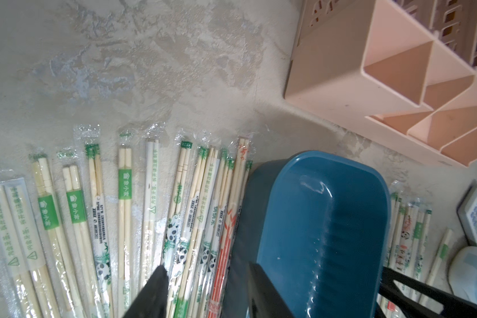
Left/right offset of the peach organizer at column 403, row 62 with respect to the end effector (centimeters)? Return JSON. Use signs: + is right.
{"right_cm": 19.4}
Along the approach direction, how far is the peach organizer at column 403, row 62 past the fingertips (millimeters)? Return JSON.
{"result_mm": 153}
